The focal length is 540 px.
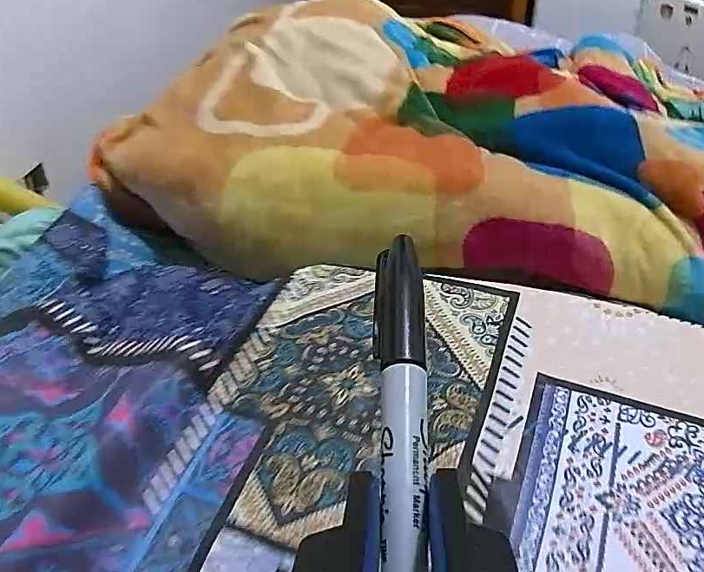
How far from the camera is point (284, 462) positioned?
0.301 m

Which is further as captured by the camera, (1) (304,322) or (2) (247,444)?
(1) (304,322)

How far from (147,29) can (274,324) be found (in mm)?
1369

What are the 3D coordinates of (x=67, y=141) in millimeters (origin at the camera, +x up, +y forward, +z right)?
(382, 1177, -720)

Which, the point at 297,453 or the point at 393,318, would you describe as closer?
the point at 393,318

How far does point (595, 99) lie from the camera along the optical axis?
512 mm

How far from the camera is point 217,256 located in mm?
526

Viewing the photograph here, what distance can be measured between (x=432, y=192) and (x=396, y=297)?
1.020 feet

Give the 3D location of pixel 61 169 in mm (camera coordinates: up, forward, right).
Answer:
(309, 1178, -731)

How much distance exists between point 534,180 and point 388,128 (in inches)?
6.21

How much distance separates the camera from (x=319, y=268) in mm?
442

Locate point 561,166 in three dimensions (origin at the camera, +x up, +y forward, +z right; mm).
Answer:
(123, 490, 203)

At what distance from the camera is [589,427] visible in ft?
0.988

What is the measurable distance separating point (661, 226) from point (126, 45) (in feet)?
4.628

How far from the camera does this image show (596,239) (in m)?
0.425

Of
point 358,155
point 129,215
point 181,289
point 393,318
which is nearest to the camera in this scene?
point 393,318

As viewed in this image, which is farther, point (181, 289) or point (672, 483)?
point (181, 289)

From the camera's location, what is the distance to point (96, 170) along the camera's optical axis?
0.565 meters

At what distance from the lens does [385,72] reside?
1.921ft

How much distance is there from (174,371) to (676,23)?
175.6cm

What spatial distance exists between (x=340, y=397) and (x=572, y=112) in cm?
38.8

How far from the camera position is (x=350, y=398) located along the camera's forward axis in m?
0.334

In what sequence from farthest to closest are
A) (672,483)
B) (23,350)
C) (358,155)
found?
(358,155) → (23,350) → (672,483)
